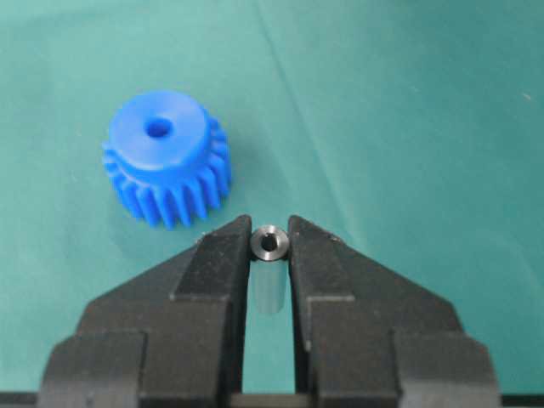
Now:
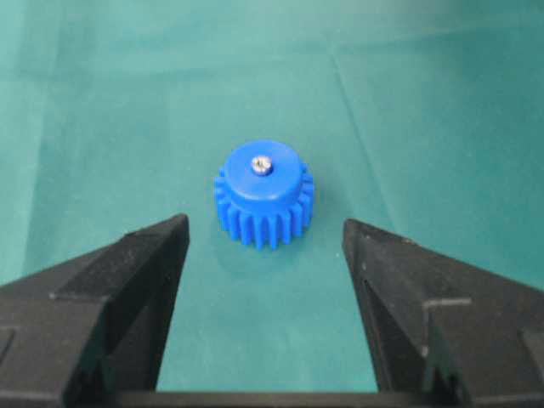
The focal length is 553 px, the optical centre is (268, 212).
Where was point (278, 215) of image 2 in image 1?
[184, 186]
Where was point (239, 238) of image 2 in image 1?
[142, 217]
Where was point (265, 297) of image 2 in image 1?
hidden
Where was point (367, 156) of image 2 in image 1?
[295, 101]
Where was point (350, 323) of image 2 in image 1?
[283, 310]
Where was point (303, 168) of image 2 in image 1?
[213, 124]
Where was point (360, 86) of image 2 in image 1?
[283, 16]
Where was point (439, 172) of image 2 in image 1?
[380, 114]
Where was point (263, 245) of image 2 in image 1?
[174, 223]
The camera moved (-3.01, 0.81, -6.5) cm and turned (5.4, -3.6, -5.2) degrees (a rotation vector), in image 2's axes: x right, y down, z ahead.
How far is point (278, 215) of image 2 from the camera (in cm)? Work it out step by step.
In image 1: (184, 186)
Lens distortion: small
With the camera's turn undone = (184, 186) rotated by (-5.4, 3.6, 5.2) degrees = (220, 232)
Parallax in x = 220 - 278 = -58 px
Pixels from centre = 220 - 268 = -48 px
Depth = (focal length · move right - pixels from centre · move ahead) / parallax = (553 · (-3.01) - (-48) · (-6.5)) / (-58) = (-1664.53 - 312) / (-58) = -1976.53 / (-58) = 34.1 cm
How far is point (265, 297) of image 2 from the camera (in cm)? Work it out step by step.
In image 1: hidden, so can't triangulate
Depth ≈ 33.8 cm
